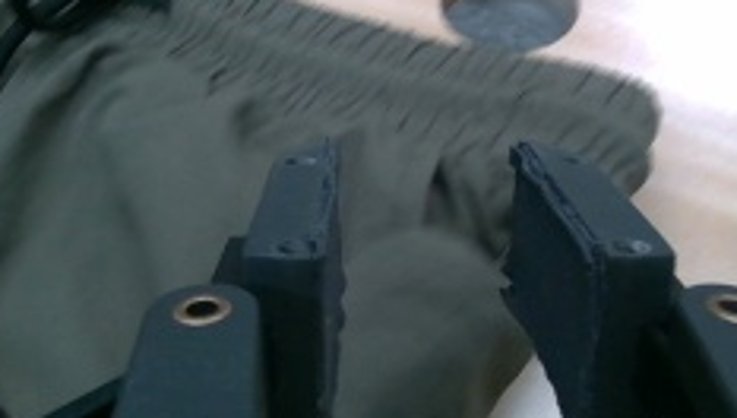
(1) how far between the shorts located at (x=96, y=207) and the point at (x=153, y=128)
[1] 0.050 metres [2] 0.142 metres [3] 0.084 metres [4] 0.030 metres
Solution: 4
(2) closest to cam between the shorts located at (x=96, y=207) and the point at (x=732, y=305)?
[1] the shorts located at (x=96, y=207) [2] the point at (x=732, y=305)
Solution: 2
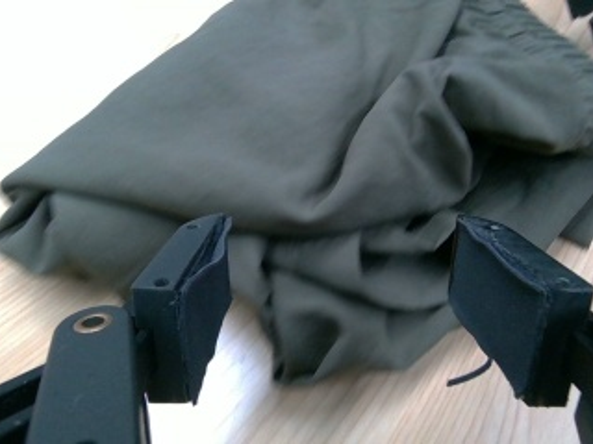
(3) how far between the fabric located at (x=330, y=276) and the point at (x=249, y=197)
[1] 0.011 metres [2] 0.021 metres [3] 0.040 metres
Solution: 3
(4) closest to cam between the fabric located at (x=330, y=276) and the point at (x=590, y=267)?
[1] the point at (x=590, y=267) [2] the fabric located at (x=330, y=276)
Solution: 2
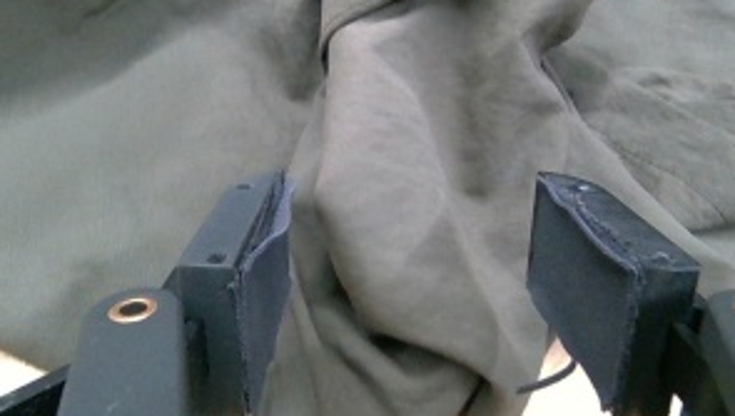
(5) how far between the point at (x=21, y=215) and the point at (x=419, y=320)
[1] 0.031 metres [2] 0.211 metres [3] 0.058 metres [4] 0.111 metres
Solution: 4
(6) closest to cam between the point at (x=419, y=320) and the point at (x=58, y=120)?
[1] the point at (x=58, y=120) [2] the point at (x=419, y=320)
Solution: 2
